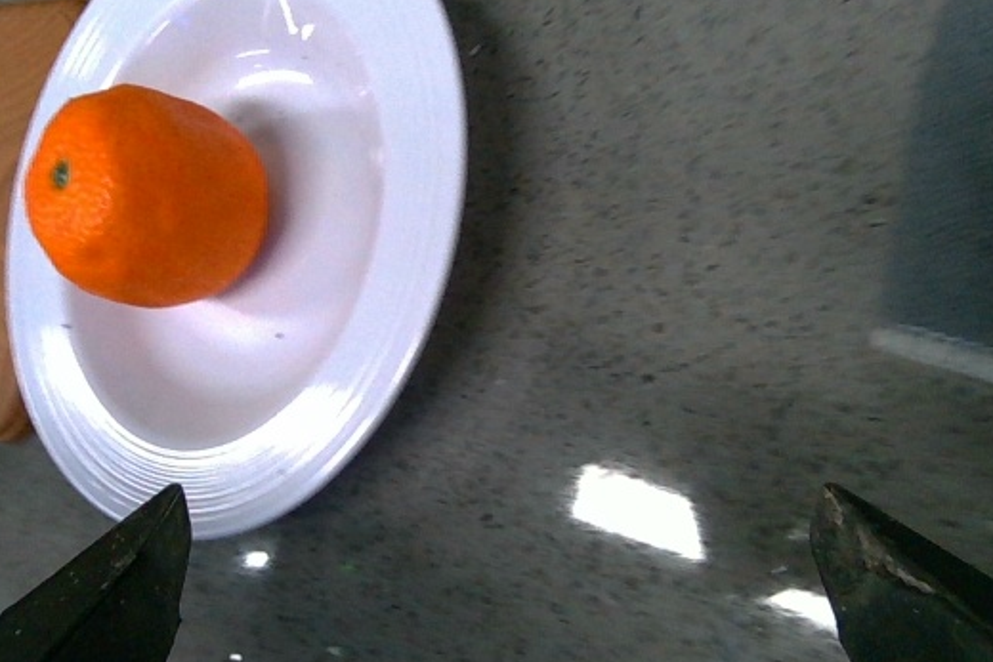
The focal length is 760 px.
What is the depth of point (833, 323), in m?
0.18
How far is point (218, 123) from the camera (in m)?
0.26
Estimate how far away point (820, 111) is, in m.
0.19
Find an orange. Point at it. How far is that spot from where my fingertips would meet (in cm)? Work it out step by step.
Where the fingertips would meet: pixel (482, 506), depth ≈ 10.0 cm
Orange: pixel (144, 191), depth ≈ 22.3 cm
Ahead = object depth − fingertip depth = 22.3 − 10.0 = 12.3 cm
Right of the fingertips ≈ -9.0 cm
Down from the fingertips ≈ -6.5 cm
Straight-line distance = √(ahead² + right² + down²) = √(12.3² + (-9.0)² + (-6.5)²) = 16.6 cm
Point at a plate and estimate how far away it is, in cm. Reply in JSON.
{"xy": [275, 6], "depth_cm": 26.6}
